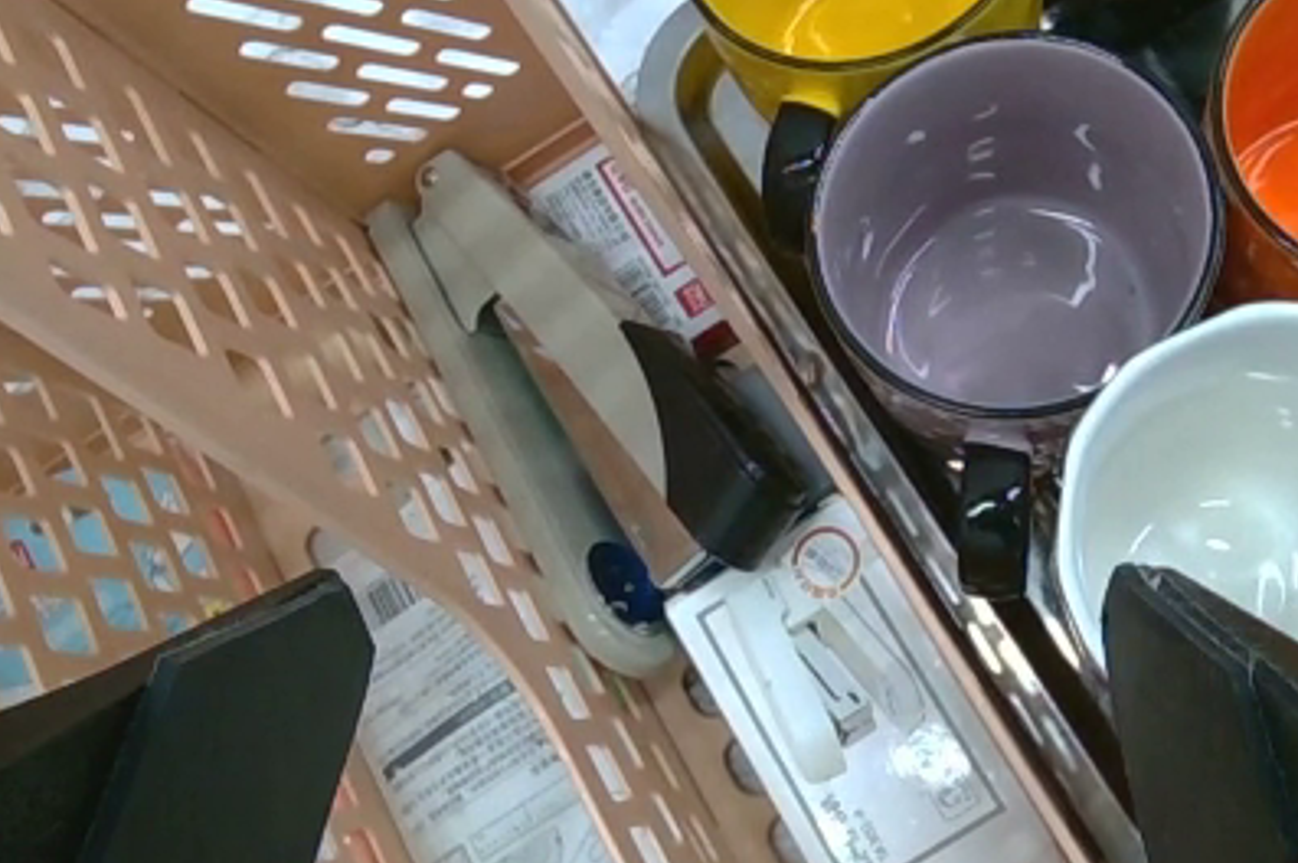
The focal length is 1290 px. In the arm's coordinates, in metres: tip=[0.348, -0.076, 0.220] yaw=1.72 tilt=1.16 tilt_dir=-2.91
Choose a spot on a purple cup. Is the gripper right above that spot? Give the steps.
Purple cup: pixel (1018, 217)
Going straight down, the gripper lands at: (889, 702)
Gap right in the image ≈ 0.037 m
Gap up in the image ≈ 0.130 m
Image right, in the arm's axes = (cos(yaw), sin(yaw)) = (cos(1.72), sin(1.72)) = (-0.149, 0.989)
Image up, in the arm's axes = (-sin(yaw), cos(yaw)) = (-0.989, -0.149)
Move = gap right × image right + gap up × image up = 0.037 × (-0.149, 0.989) + 0.130 × (-0.989, -0.149) = (-0.134, 0.017) m
Goal = tip + move = (0.348, -0.076) + (-0.134, 0.017) = (0.214, -0.059) m
Length of the move = √((-0.134)² + 0.017²) = 0.135 m
Lined up (within 0.02 m)? 0.135 ≥ 0.02, so no
